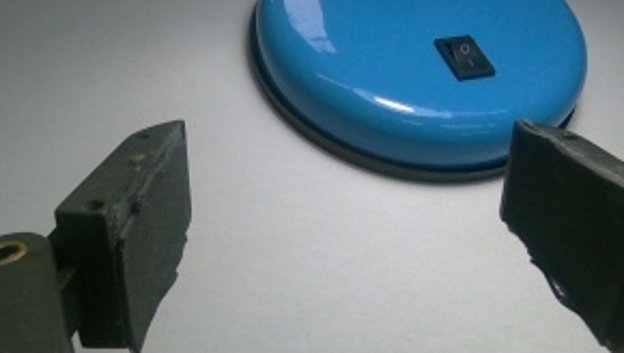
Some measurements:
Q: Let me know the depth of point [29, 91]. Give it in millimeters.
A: 176mm
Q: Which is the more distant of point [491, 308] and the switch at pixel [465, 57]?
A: the switch at pixel [465, 57]
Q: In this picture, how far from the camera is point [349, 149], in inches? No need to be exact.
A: 7in
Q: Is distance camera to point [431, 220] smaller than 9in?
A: yes
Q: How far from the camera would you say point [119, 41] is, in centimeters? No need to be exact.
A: 20cm
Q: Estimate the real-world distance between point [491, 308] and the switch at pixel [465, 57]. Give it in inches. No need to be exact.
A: 3in
